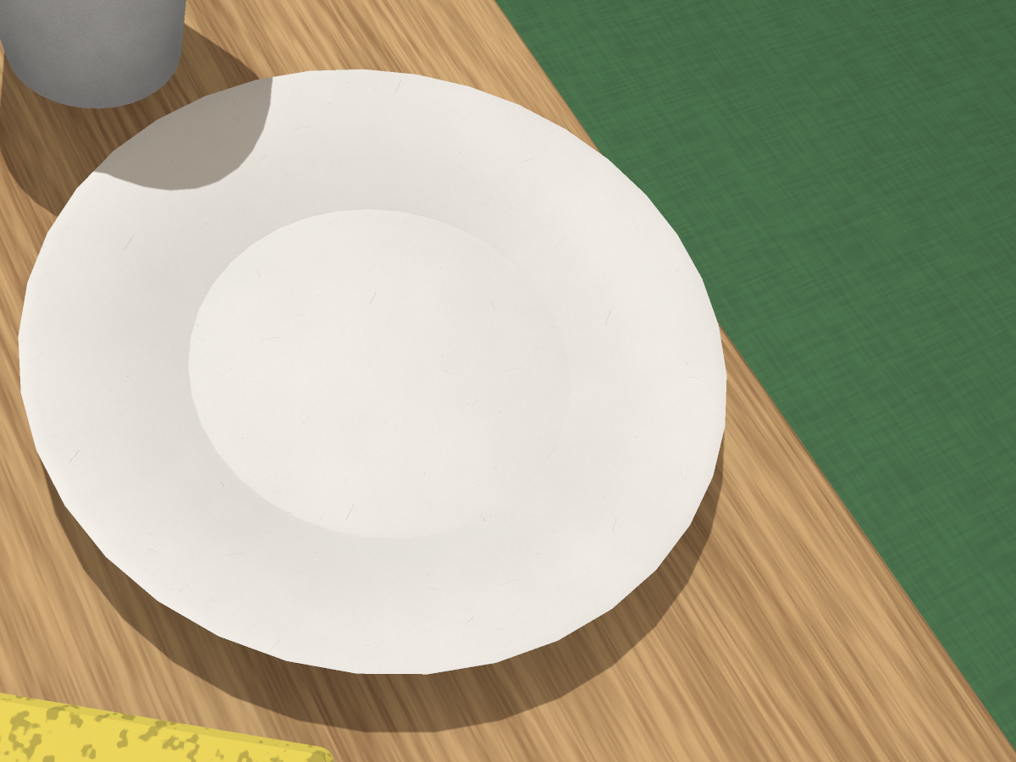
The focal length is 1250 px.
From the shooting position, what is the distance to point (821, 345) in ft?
4.368

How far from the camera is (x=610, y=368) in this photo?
330mm

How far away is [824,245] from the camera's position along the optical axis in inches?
55.26

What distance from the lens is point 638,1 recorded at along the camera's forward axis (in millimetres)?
1548

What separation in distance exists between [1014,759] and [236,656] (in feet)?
0.618

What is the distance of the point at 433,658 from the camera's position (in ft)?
0.889

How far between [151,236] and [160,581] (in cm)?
9.6

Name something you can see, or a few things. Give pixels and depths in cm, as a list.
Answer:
- plate [372, 372]: 32.1 cm

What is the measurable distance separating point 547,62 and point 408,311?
1189 millimetres

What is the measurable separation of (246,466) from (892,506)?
104.9cm

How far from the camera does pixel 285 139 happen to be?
342 millimetres

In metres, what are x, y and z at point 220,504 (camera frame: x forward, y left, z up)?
(0.291, 0.067, -0.029)

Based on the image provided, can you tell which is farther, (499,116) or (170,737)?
(499,116)

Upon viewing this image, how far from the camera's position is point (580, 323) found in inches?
13.32

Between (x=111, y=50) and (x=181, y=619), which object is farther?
(x=111, y=50)

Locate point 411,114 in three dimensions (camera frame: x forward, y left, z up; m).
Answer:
(0.353, 0.027, 0.075)

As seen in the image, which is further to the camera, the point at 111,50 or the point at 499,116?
the point at 499,116

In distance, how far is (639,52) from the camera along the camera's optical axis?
150.3cm
